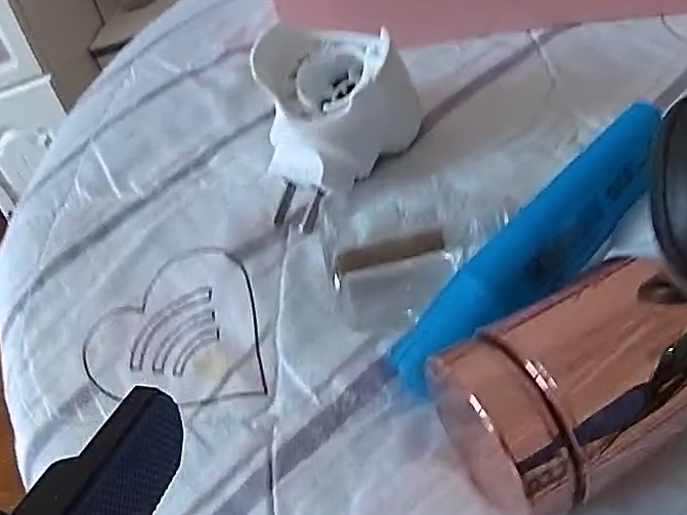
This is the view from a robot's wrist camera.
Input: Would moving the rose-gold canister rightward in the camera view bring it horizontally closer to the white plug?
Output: No.
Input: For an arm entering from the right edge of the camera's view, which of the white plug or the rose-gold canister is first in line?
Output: The rose-gold canister.
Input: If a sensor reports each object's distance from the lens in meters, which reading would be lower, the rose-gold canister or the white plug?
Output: The rose-gold canister.
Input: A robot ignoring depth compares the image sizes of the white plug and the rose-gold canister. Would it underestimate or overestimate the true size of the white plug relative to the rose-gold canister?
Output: Underestimate.
